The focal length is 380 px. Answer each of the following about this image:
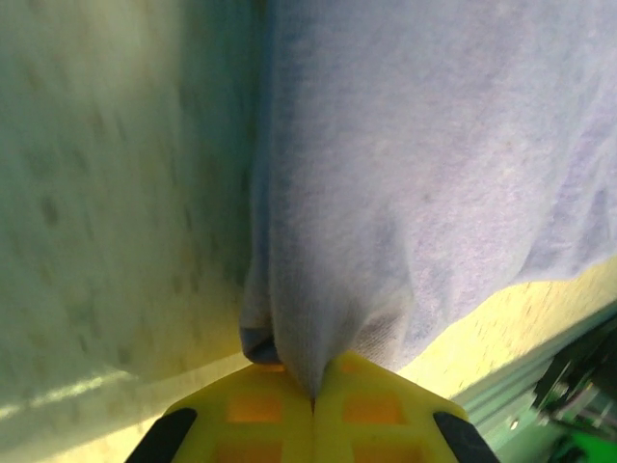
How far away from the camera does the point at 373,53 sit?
0.225ft

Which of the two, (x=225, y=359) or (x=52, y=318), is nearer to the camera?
(x=52, y=318)

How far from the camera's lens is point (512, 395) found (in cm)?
29.0

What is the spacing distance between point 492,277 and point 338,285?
0.285 feet

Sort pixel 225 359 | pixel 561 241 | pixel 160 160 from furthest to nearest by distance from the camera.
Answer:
1. pixel 561 241
2. pixel 225 359
3. pixel 160 160

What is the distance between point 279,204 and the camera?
0.070 m

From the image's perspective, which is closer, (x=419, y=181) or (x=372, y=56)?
(x=372, y=56)

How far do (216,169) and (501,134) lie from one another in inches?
3.26

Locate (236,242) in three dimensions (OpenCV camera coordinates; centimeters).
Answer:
(-1.5, 0.2, 7.6)

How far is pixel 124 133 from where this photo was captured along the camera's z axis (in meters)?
0.055

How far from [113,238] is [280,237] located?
29 mm

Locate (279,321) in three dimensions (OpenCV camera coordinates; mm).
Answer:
(-6, 19, 79)

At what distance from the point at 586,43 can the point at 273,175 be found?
4.22 inches

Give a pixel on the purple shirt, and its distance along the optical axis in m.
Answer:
(415, 174), 0.092 m

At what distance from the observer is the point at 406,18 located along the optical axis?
0.230ft

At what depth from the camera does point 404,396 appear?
6.7cm

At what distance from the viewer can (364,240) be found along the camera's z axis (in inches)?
3.45

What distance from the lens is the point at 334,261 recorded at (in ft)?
0.267
